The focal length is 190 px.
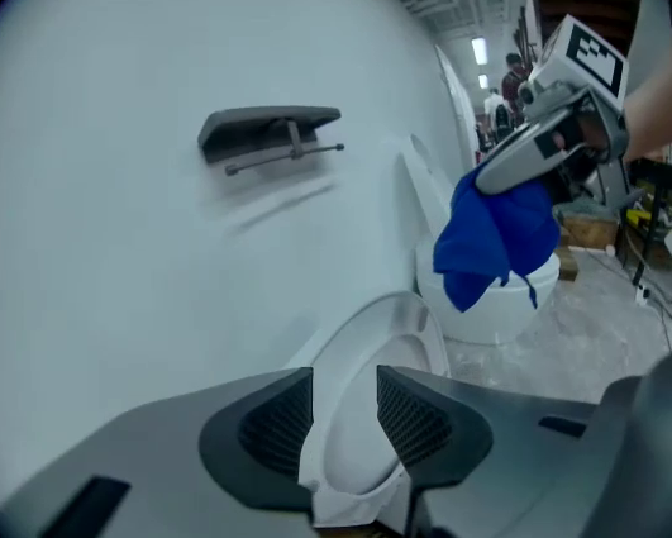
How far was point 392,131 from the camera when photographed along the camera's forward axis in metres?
0.73

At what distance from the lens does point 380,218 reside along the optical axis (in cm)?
68.4

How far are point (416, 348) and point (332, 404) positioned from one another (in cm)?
18.0

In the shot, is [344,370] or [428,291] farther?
[428,291]

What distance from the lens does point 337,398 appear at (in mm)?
165

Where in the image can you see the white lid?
(381,357)

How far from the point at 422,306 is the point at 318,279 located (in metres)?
0.28

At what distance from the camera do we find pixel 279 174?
393 millimetres

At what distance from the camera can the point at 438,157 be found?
3.999 ft

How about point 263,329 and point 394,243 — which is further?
point 394,243

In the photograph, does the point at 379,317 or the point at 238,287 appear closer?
the point at 379,317

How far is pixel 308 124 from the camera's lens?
14.91 inches

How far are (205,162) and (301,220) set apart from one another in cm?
23.5

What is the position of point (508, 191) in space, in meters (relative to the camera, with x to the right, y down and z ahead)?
(0.143, -0.066, 0.120)

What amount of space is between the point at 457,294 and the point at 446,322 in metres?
0.86

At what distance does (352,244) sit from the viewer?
0.58 m

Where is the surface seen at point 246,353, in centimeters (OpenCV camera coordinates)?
(-19.0, 17.6, 36.6)

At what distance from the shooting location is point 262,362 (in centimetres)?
39.2
